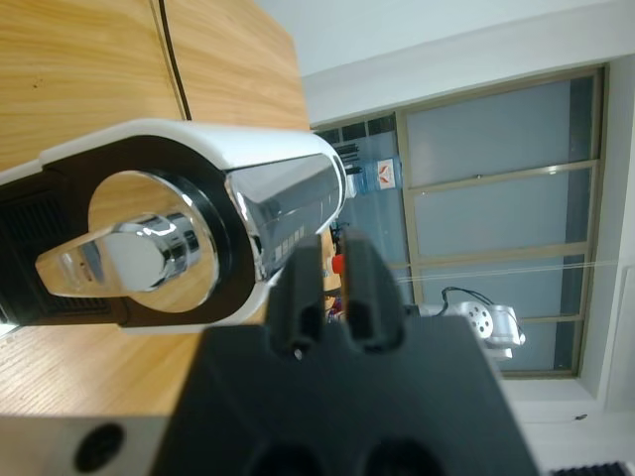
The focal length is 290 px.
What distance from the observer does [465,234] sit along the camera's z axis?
2.304m

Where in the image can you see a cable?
(173, 59)

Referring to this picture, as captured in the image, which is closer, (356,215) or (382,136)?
(382,136)

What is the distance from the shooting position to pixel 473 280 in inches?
94.95

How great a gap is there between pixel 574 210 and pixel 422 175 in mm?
1094

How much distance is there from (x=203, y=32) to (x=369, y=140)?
1.936 metres

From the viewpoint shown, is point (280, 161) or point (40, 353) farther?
point (40, 353)

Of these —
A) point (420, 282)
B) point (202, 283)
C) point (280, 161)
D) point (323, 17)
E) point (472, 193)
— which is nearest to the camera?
point (202, 283)

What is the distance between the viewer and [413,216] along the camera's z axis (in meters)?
2.349

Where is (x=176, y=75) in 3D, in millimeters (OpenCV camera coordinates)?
(-195, -239, 387)

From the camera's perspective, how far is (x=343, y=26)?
184.2 cm

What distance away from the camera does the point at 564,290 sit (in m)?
2.276

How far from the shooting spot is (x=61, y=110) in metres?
0.250

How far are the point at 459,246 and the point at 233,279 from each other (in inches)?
97.70

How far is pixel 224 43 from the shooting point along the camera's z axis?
1.675 feet

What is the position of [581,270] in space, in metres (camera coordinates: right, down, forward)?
(1.944, 0.100, 2.198)

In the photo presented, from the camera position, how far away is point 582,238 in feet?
6.965

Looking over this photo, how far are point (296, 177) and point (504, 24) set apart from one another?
223.3 centimetres
